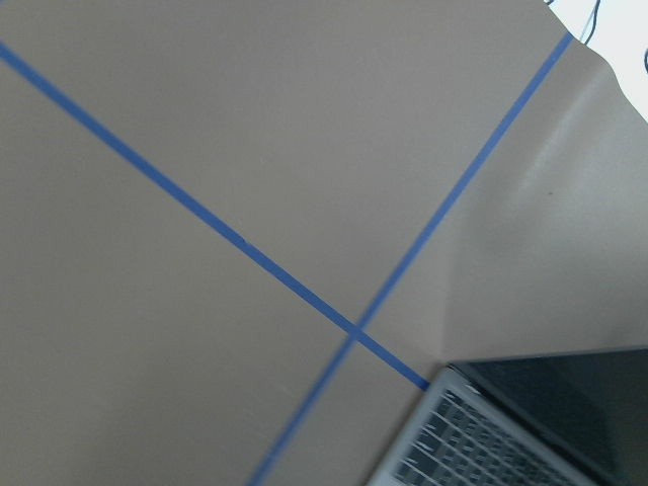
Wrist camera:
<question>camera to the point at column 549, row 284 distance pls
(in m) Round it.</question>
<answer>Approx. 0.47 meters.</answer>
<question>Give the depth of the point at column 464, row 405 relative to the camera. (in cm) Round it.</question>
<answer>Approx. 43 centimeters.</answer>
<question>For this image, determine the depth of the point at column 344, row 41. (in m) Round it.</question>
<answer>Approx. 0.41 meters.</answer>
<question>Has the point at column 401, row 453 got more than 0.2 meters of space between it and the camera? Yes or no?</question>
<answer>Yes.</answer>
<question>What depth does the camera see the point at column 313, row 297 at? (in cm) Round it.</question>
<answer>Approx. 42 centimeters.</answer>
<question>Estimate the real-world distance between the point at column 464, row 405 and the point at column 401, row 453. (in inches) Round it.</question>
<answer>Approx. 3 inches.</answer>
